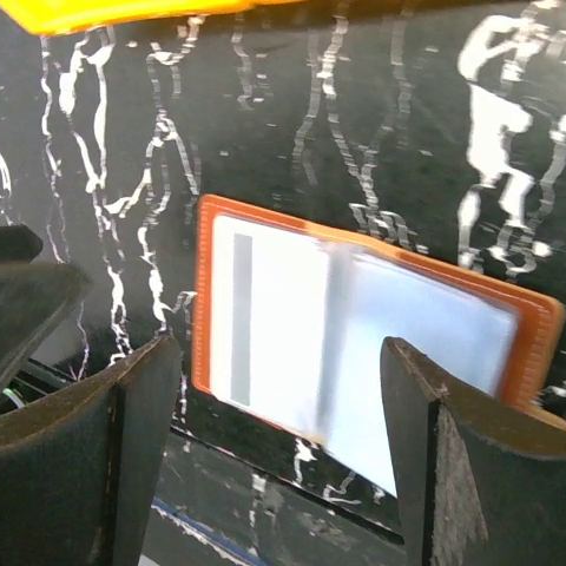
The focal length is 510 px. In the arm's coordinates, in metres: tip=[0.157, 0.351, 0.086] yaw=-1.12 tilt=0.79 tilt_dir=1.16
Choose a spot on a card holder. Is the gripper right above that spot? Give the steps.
Card holder: at (310, 289)
Going straight down, the gripper lands at: (364, 294)
Offset right in the picture ≈ -0.025 m
Offset up in the picture ≈ -0.002 m
Picture right, in the arm's axes = (cos(yaw), sin(yaw)) = (cos(-1.12), sin(-1.12)) = (0.436, -0.900)
Picture up, in the arm's axes = (-sin(yaw), cos(yaw)) = (0.900, 0.436)
Move = offset right × picture right + offset up × picture up = -0.025 × (0.436, -0.900) + (-0.002) × (0.900, 0.436) = (-0.013, 0.022) m
New position = tip + move = (0.157, 0.351) + (-0.013, 0.022) = (0.144, 0.373) m
Length of the move = √((-0.013)² + 0.022²) = 0.026 m
Lined up (within 0.02 m)? 0.026 ≥ 0.02, so no
